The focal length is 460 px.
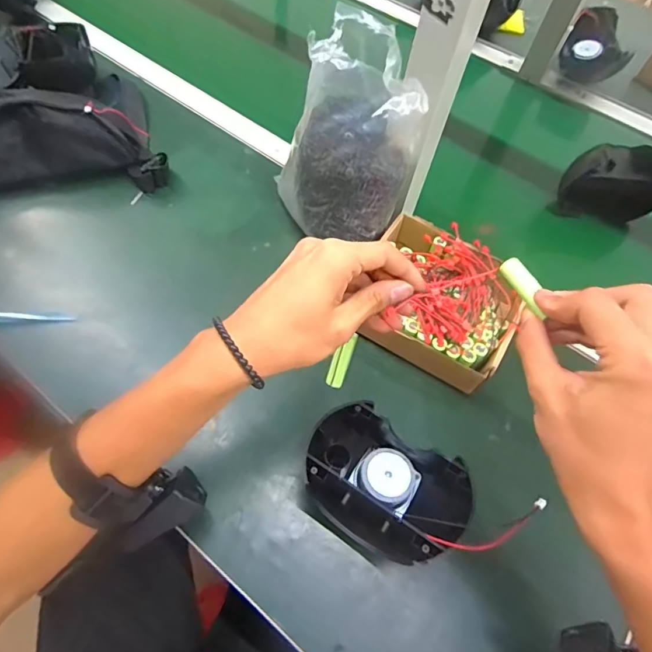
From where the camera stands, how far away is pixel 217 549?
38.7cm

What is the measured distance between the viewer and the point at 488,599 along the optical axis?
15.86 inches

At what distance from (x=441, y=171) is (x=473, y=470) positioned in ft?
2.27

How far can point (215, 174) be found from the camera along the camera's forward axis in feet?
1.98

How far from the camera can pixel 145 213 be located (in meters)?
0.55

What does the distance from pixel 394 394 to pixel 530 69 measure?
62.9cm

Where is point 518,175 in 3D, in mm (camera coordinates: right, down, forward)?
(391, -306, 937)

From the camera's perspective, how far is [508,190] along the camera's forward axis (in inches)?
37.62

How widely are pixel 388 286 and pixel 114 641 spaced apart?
1.355ft

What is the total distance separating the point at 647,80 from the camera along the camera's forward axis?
76.8 cm

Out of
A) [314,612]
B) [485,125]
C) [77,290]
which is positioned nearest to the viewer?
[314,612]

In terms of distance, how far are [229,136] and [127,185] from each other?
6.32 inches

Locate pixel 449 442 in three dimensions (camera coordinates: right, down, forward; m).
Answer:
(0.127, 0.120, 0.479)

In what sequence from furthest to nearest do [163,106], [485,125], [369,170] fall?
[485,125]
[163,106]
[369,170]

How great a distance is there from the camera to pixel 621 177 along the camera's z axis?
1.855 feet

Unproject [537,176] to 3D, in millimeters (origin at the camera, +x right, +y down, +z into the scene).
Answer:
(423, -301, 925)

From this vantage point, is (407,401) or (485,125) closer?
(407,401)

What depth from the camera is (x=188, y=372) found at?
0.29 meters

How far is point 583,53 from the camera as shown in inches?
29.11

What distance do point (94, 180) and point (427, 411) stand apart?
0.49 m

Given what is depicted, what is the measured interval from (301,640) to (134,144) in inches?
22.48

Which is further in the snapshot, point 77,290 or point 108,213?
point 108,213

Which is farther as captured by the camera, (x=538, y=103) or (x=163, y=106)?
(x=538, y=103)
